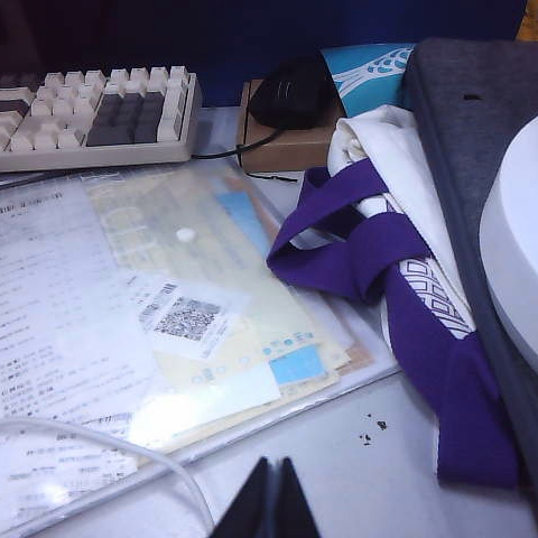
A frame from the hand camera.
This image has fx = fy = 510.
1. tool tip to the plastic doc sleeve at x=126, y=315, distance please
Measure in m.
0.225 metres.
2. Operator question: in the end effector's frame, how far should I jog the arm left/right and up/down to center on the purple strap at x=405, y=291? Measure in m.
0.049 metres right, then 0.067 metres down.
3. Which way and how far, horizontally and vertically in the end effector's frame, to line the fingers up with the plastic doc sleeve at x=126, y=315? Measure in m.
0.107 metres left, then 0.096 metres down.
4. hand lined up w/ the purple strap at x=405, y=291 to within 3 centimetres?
No.
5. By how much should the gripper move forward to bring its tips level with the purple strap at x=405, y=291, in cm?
15.8 centimetres.
